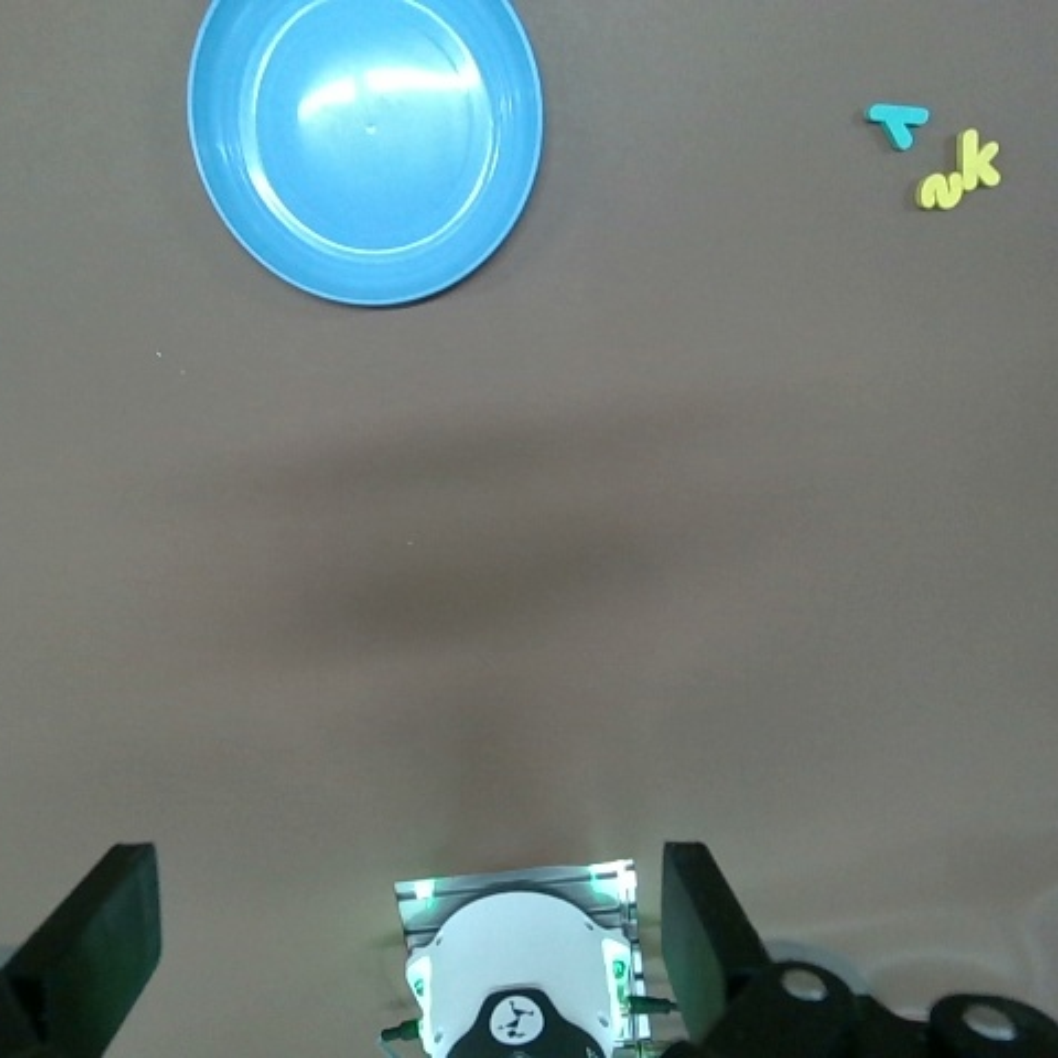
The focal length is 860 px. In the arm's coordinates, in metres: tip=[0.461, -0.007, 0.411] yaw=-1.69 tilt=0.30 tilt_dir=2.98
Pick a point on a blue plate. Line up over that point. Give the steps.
Blue plate: at (369, 131)
Spot straight below the gripper: (456, 392)
Error right in the picture ≈ -0.046 m
Error up in the picture ≈ 0.154 m
Picture right, in the arm's axes = (cos(yaw), sin(yaw)) = (cos(-1.69), sin(-1.69)) = (-0.119, -0.993)
Picture up, in the arm's axes = (-sin(yaw), cos(yaw)) = (0.993, -0.119)
Move = error right × picture right + error up × picture up = -0.046 × (-0.119, -0.993) + 0.154 × (0.993, -0.119) = (0.158, 0.027) m
Goal = tip + move = (0.461, -0.007) + (0.158, 0.027) = (0.619, 0.020) m
Length of the move = √(0.158² + 0.027²) = 0.160 m
Lined up already (within 0.02 m)? 0.160 ≥ 0.02, so no
